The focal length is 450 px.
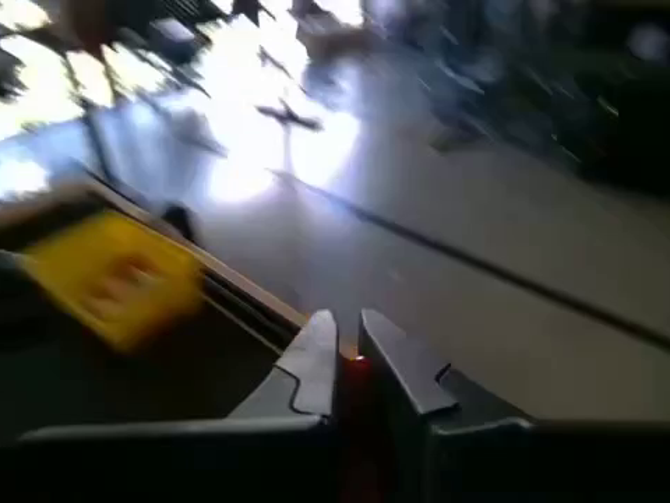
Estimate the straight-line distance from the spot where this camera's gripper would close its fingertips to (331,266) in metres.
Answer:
1.849

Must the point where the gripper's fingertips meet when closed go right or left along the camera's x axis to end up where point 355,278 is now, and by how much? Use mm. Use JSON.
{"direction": "right", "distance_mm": 76}

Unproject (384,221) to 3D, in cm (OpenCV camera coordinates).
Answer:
(24.0, -14.8, 223.5)

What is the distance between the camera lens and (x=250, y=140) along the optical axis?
2.988 meters

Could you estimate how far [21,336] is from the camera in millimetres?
451

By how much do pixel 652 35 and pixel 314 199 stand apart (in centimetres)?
197.9

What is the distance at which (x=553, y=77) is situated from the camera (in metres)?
2.849

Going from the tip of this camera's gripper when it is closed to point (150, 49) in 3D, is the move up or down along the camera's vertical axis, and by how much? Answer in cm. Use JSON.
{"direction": "up", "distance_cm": 98.2}

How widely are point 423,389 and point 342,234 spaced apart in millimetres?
2093

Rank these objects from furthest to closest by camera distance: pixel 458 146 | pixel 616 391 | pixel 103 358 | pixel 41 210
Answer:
1. pixel 458 146
2. pixel 616 391
3. pixel 41 210
4. pixel 103 358

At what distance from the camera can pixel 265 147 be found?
290.4 cm

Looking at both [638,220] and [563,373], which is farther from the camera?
[638,220]

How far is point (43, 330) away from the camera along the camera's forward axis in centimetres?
45.6

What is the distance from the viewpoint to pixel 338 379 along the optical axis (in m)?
0.071

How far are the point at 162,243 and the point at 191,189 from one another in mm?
2208

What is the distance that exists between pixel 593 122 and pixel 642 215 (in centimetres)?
72.0

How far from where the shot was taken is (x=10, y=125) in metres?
2.703

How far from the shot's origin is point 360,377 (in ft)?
0.295

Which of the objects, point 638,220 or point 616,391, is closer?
point 616,391

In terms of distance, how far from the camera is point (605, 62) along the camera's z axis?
2.510 m

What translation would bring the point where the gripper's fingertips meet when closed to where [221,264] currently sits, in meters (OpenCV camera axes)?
(-0.136, -0.004, 0.402)

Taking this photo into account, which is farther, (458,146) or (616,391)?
(458,146)

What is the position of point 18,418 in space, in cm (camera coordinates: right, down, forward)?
(-26.9, 14.2, 36.9)

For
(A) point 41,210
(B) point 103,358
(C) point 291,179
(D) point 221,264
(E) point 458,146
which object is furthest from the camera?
(E) point 458,146

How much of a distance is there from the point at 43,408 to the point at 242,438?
17.22 inches

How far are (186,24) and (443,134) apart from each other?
180.8 cm

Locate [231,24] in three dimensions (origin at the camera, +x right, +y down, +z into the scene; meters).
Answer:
(-0.548, -1.192, 2.341)
